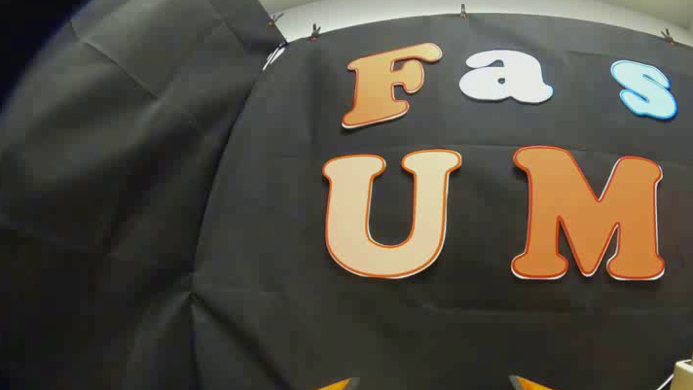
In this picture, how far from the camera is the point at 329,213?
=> about 63.7 cm
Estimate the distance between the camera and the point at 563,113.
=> about 55.3 cm
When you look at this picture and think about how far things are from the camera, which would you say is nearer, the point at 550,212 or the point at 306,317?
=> the point at 550,212
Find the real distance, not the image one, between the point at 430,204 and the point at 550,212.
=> about 23.6 cm
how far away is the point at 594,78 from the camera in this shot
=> about 55.1 cm
